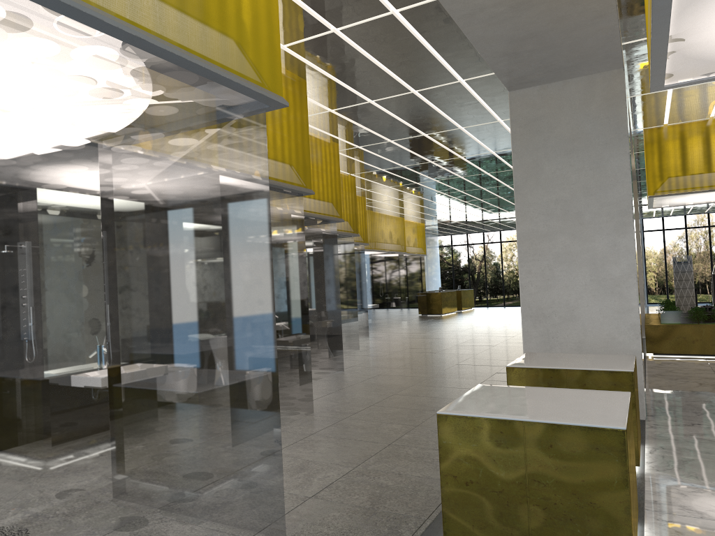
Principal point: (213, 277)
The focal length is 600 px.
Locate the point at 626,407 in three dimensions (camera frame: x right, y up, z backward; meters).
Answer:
(3.29, -1.04, -4.74)

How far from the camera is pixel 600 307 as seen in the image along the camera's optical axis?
9313mm

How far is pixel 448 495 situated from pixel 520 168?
23.1 ft

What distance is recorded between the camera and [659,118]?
1435 cm

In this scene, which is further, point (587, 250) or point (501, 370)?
point (501, 370)

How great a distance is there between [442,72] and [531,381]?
591 centimetres

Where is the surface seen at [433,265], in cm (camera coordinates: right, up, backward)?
(1756, 91, -4728)

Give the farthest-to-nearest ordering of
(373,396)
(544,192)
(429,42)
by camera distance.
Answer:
(373,396)
(544,192)
(429,42)

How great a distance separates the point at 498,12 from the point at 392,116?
20.2 feet

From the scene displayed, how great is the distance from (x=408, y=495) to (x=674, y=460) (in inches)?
136

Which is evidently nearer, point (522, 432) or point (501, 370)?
point (522, 432)

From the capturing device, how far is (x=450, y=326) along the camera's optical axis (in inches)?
1139

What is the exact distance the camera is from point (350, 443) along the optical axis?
835cm

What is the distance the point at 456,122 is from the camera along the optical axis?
45.6 feet

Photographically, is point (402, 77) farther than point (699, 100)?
No

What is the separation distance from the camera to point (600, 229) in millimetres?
9300

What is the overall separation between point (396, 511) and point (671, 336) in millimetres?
13821

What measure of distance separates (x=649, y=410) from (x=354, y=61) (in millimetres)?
7364

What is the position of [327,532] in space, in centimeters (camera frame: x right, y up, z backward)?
(103, -230, -538)

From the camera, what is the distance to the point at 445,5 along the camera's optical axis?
679 centimetres

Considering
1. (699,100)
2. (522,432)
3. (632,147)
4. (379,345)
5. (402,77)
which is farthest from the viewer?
(379,345)

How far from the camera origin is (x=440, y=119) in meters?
13.6

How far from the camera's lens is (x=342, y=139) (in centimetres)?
1521
